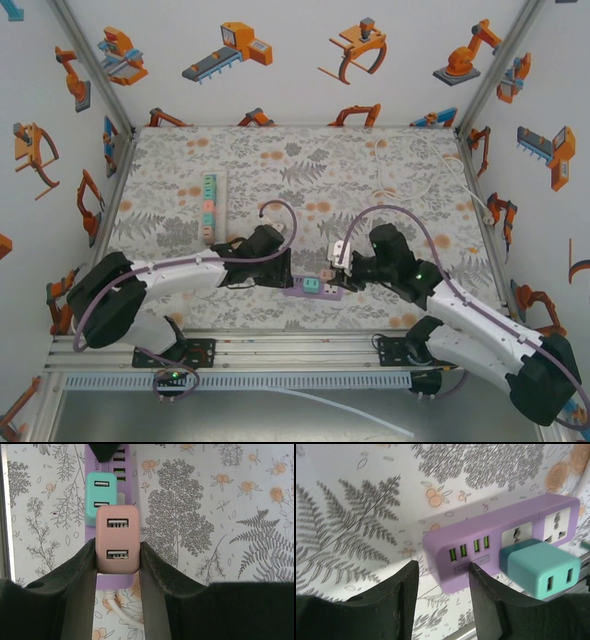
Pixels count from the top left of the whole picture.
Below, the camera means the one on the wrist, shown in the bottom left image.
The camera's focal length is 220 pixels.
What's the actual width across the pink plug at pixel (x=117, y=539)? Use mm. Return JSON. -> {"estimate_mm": 25}
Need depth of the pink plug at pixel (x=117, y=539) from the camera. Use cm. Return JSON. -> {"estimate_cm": 12.3}
